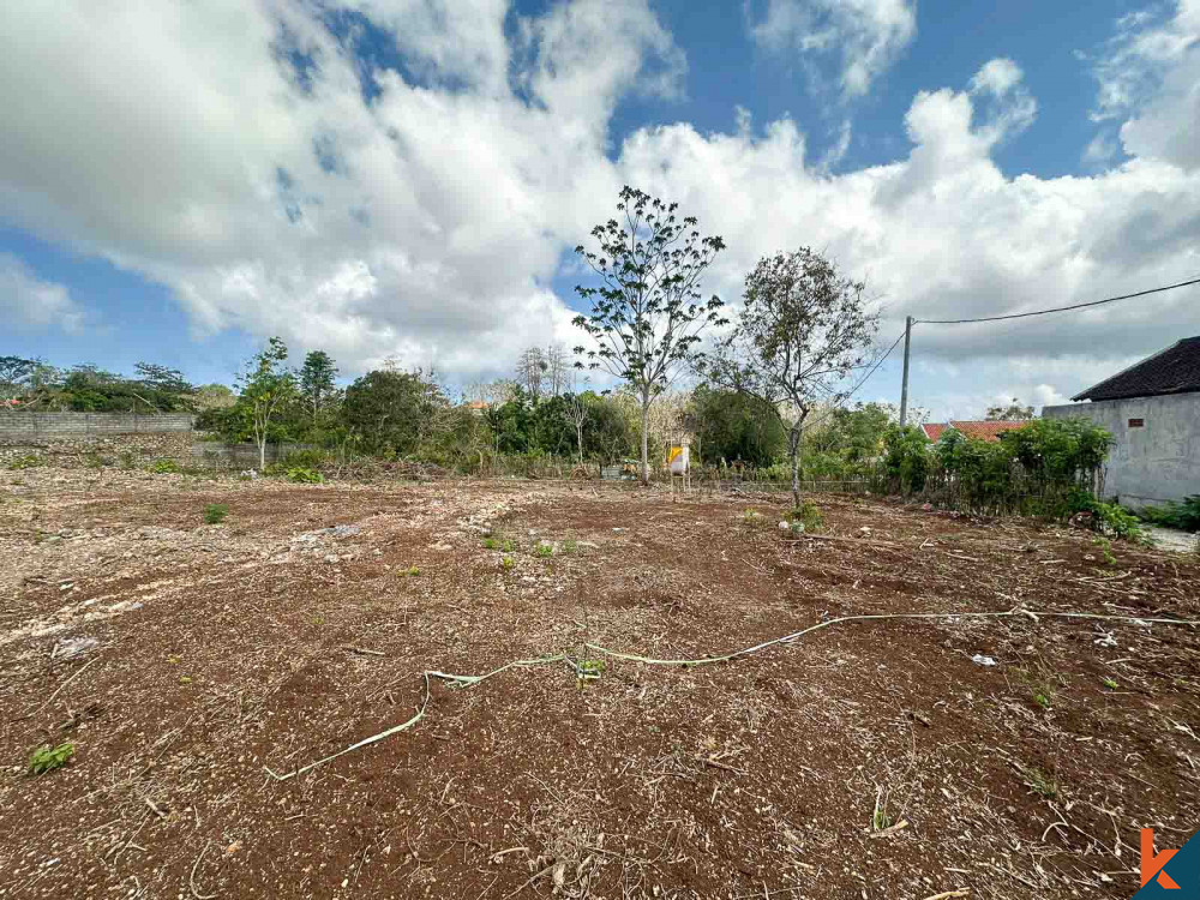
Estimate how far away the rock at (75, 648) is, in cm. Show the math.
Endpoints: (52, 652), (98, 643)
Real size ≈ 25.7 cm
Apparent size = √((98 - 52)² + (652 - 643)²) = 47 px
Focal length ≈ 430 px
Distance = focal length · real size / apparent size = 430 · 25.7 / 47 = 235.1 cm
